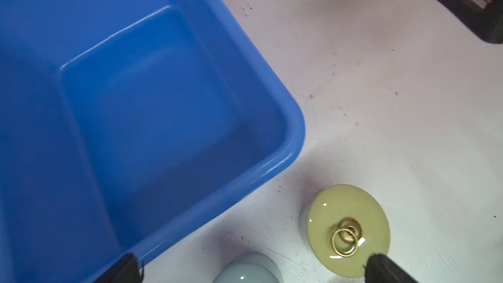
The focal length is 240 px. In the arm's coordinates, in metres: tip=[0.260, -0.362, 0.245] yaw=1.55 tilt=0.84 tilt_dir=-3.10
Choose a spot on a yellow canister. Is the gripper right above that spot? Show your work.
Yellow canister: pixel (349, 229)
Where the gripper would land: (264, 242)
Gap right in the picture: about 0.081 m
Gap up in the picture: about 0.014 m
Picture right, in the arm's axes = (cos(yaw), sin(yaw)) = (cos(1.55), sin(1.55)) = (0.021, 1.000)
Picture up, in the arm's axes = (-sin(yaw), cos(yaw)) = (-1.000, 0.021)
Move = gap right * picture right + gap up * picture up = 0.081 * (0.021, 1.000) + 0.014 * (-1.000, 0.021) = (-0.012, 0.081) m
Target = tip + move = (0.260, -0.362) + (-0.012, 0.081) = (0.248, -0.281) m
Length of the move = sqrt((-0.012)^2 + 0.081^2) = 0.082 m
Lined up (within 0.02 m)? 0.082 >= 0.02, so no
